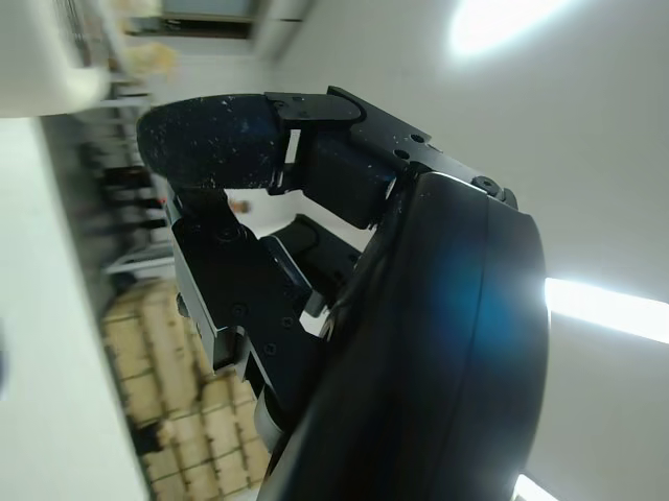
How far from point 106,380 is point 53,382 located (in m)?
0.20

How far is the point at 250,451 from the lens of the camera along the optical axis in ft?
9.71

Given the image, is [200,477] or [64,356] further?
[200,477]

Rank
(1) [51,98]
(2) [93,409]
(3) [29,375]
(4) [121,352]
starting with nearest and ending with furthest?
(1) [51,98]
(3) [29,375]
(2) [93,409]
(4) [121,352]

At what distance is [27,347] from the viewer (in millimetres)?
332

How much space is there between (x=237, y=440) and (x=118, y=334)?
1.45 m

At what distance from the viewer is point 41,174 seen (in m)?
0.47

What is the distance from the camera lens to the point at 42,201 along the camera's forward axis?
45.3 cm

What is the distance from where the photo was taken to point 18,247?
0.36 m

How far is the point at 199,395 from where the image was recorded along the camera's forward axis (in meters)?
2.80

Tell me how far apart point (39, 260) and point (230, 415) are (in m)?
3.00

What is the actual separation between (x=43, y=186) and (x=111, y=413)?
1.280 ft

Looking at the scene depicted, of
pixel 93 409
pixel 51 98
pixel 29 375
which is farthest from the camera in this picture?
pixel 93 409

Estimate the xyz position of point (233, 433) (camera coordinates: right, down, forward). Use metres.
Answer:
(-0.845, 1.740, 2.911)

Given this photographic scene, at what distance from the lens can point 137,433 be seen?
257.9 centimetres

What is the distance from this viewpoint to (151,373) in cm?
261.1

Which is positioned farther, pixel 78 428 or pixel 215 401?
pixel 215 401

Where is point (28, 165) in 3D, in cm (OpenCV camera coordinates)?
(-41.5, -11.4, 43.2)

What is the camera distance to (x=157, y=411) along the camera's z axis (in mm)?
2627

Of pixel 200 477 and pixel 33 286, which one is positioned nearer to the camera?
pixel 33 286

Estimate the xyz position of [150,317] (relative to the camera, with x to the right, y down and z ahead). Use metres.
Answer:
(-1.461, 0.596, 2.624)

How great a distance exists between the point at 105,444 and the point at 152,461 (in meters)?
2.83

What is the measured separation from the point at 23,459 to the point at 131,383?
2.75 metres
